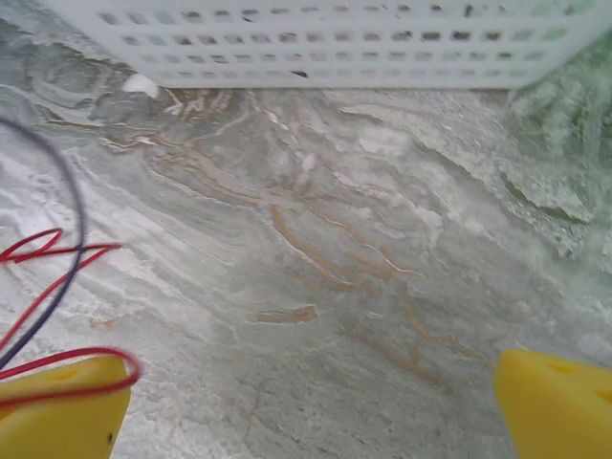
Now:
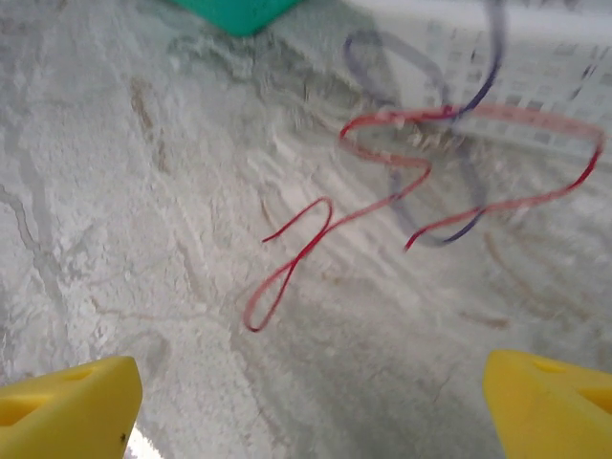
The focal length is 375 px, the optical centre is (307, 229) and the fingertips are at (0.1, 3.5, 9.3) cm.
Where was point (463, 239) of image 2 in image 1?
[248, 222]
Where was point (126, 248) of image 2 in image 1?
out of view
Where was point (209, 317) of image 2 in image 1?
out of view
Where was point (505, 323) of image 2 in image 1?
[308, 313]
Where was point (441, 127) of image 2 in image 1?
[197, 87]
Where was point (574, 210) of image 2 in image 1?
[361, 149]
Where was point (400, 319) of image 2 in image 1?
[192, 347]
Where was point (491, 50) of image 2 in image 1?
out of view
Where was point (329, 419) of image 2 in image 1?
out of view
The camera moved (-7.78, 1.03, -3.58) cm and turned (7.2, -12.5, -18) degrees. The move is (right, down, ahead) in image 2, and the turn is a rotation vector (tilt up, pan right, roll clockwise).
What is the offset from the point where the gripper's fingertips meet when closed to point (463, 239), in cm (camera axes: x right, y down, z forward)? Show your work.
Same point in image 1: (248, 222)
Lens distortion: small
Without the rotation = (248, 222) rotated by (-7.2, 12.5, 18) degrees = (327, 263)
Parallax in x = 327 - 463 = -136 px
Pixels from centre = 327 - 307 = 20 px
Depth = (focal length * move right - pixels from centre * move ahead) / parallax = (375 * (-7.78) - 20 * (-3.58)) / (-136) = (-2917.5 - (-71.6)) / (-136) = -2845.9 / (-136) = 20.9 cm
Right of the camera = (x - centre x) * depth / focal length = (463 - 307) * 20.9 / 375 = 8.7 cm
Down from the camera = (y - centre y) * depth / focal length = (239 - 229) * 20.9 / 375 = 0.6 cm
From the fingertips = (right, down, depth) - fingertips = (8.7, 0.6, 20.9) - (0.1, 3.5, 9.3) = (8.6, -2.9, 11.6) cm
Would the fingertips close on that exact spot? no
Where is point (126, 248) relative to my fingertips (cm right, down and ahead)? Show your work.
Same point in image 1: out of view, so can't triangulate
Estimated depth ≈ 23.9 cm
Right of the camera = (x - centre x) * depth / focal length = (126 - 307) * 23.9 / 375 = -11.5 cm
Down from the camera = (y - centre y) * depth / focal length = (248 - 229) * 23.9 / 375 = 1.2 cm
From the fingertips = (right, down, depth) - fingertips = (-11.5, 1.2, 23.9) - (0.1, 3.5, 9.3) = (-11.6, -2.3, 14.6) cm
Would the fingertips close on that exact spot? no
